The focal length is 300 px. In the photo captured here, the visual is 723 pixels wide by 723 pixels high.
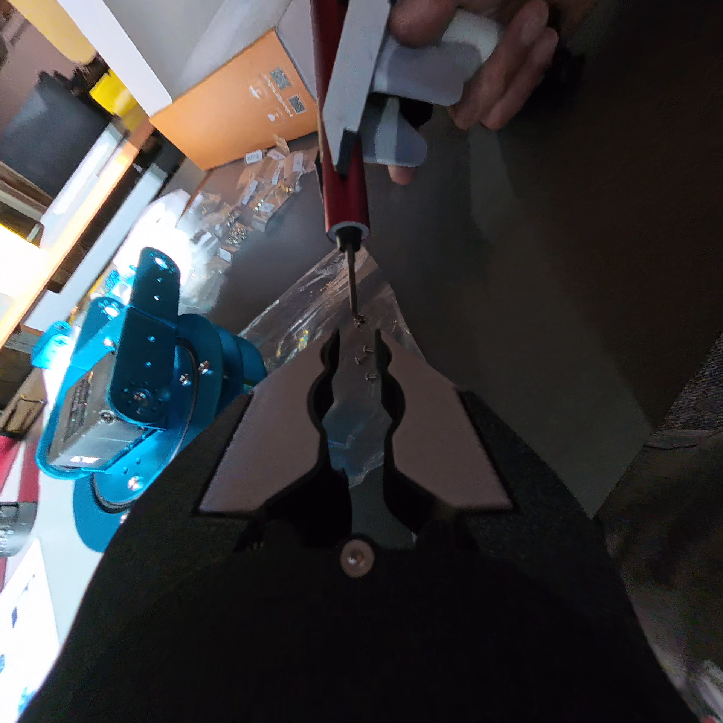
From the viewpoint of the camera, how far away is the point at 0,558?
0.35 m

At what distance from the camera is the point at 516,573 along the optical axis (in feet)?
0.16

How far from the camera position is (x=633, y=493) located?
22.4cm

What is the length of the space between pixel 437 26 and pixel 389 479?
0.19 m

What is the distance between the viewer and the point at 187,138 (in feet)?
1.40

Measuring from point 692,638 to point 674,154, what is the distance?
0.27 metres

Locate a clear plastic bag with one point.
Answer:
(354, 430)

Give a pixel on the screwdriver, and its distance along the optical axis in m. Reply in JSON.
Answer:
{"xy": [344, 188], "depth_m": 0.132}

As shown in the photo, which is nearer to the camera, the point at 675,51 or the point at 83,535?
the point at 83,535

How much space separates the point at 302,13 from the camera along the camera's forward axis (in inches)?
10.74

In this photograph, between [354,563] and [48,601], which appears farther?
[48,601]

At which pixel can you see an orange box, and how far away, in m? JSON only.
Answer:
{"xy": [234, 106], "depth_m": 0.346}

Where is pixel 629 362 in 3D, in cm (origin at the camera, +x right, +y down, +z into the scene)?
(11.1, 0.0, 12.6)

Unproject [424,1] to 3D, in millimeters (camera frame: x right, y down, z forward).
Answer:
(26, -150, 126)

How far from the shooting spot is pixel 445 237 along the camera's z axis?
0.645ft

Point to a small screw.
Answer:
[358,321]

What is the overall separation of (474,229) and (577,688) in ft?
0.65

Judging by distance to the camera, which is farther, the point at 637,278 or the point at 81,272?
the point at 81,272

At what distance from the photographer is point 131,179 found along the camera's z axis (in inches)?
42.14

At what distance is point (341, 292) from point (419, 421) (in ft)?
0.53

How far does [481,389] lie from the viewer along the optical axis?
15.1 cm
